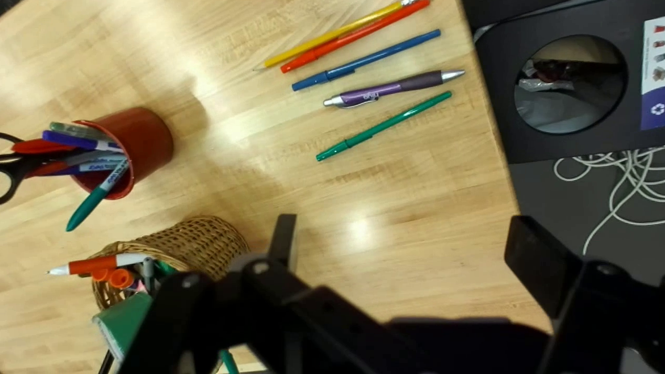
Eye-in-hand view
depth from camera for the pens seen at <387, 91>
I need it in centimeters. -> 37.0 centimeters
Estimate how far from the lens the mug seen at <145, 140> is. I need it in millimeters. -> 422 millimeters
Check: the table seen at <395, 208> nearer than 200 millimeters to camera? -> Nope
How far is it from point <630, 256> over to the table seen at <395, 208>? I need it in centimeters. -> 146.4 centimeters
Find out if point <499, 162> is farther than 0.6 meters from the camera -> Nope
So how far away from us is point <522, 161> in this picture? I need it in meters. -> 0.844 meters
